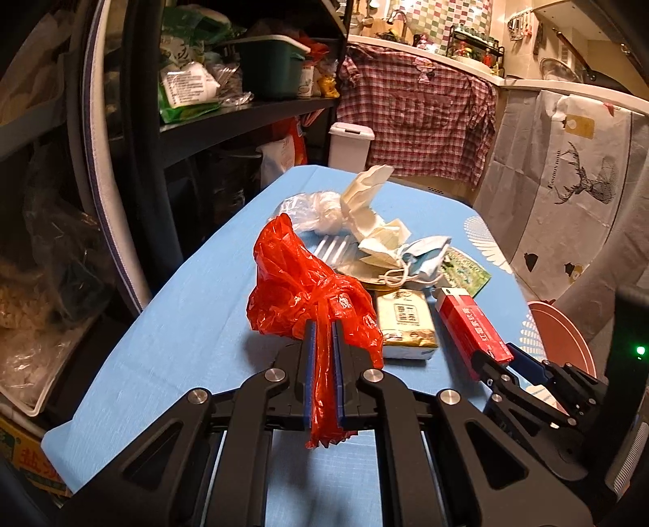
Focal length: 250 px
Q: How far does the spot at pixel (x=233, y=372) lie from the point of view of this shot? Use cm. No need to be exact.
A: The spot at pixel (x=233, y=372) lies at roughly 18 centimetres from the camera.
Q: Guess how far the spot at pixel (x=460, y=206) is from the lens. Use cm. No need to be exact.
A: Along the camera's viewing axis, the spot at pixel (x=460, y=206) is 53 centimetres out.
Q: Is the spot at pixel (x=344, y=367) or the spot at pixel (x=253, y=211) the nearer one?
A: Looking at the spot at pixel (x=344, y=367) and the spot at pixel (x=253, y=211), what sits nearer the lens is the spot at pixel (x=344, y=367).
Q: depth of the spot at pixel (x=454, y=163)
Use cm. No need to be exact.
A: The estimated depth of the spot at pixel (x=454, y=163) from the camera is 109 centimetres.
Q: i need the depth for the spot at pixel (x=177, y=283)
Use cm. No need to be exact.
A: From the lens, the spot at pixel (x=177, y=283) is about 24 centimetres away.
